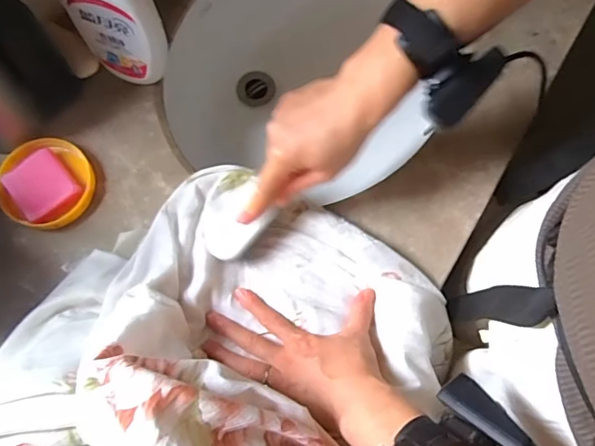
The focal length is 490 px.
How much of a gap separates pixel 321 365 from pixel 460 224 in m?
0.225

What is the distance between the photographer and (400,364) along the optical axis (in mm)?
462

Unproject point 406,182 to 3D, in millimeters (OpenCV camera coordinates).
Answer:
(120, -44, 548)

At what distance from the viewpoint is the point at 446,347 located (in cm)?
53.3

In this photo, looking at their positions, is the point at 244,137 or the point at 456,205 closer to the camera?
the point at 456,205

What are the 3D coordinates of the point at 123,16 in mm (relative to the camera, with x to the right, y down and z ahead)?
(-168, -199, 476)

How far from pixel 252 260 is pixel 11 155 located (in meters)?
0.287

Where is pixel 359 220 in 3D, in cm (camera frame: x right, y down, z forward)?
(6.7, -0.2, 53.4)

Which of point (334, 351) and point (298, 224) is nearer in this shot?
point (334, 351)

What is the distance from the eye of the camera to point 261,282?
1.658 ft

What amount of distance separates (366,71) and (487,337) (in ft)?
0.809

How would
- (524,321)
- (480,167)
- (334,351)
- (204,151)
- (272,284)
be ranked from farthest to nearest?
(204,151)
(480,167)
(272,284)
(334,351)
(524,321)

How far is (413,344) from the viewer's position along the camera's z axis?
46.7 cm

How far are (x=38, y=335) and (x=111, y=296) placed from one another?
0.073 meters

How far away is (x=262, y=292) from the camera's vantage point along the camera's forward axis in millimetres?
502

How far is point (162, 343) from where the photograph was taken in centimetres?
41.9

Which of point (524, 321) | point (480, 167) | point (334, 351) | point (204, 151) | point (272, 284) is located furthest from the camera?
point (204, 151)

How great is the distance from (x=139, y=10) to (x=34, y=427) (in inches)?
14.91

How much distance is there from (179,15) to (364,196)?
327mm

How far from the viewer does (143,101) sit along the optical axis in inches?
22.49

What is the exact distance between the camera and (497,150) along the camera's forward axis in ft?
1.847

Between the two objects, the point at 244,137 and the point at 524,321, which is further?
the point at 244,137

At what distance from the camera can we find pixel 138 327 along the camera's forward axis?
0.397 meters
